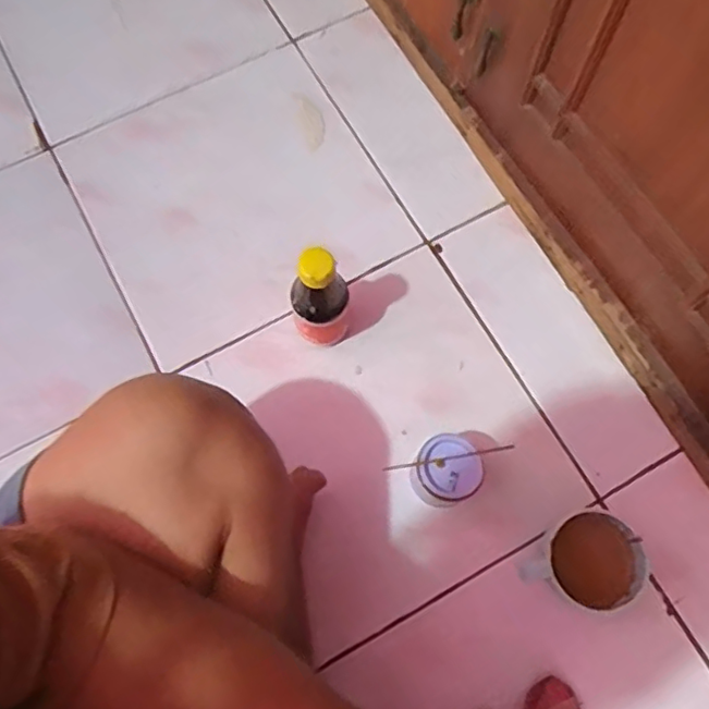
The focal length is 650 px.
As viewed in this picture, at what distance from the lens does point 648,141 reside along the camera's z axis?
19.31 inches

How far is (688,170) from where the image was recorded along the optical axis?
46.4 centimetres

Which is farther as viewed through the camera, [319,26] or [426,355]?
[319,26]

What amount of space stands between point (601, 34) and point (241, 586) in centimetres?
45.3

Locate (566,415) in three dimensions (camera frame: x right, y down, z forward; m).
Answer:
(0.205, 0.059, 0.631)

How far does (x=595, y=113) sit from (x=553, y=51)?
60 mm

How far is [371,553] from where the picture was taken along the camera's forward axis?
57.8cm

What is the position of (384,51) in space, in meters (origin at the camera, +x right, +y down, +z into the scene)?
(0.035, -0.344, 0.742)

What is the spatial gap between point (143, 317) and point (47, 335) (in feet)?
0.353

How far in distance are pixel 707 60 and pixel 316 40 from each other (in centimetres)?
47.5

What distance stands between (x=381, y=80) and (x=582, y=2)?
0.296 metres

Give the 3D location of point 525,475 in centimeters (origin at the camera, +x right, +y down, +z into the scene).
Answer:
(15.7, 11.1, 59.9)

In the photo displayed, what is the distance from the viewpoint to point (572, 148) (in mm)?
560

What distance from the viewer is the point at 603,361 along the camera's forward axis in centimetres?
64.9

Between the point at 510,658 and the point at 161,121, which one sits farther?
the point at 161,121

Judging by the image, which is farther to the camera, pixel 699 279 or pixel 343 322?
pixel 343 322

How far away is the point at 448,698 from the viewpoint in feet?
1.806

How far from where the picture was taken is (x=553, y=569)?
1.701 ft

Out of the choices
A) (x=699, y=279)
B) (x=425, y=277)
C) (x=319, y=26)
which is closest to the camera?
(x=699, y=279)

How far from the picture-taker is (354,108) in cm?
71.2

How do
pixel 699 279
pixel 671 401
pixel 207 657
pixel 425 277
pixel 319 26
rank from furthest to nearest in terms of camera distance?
pixel 319 26
pixel 425 277
pixel 671 401
pixel 699 279
pixel 207 657

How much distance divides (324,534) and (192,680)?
0.264m

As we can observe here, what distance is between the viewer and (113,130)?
75.7cm
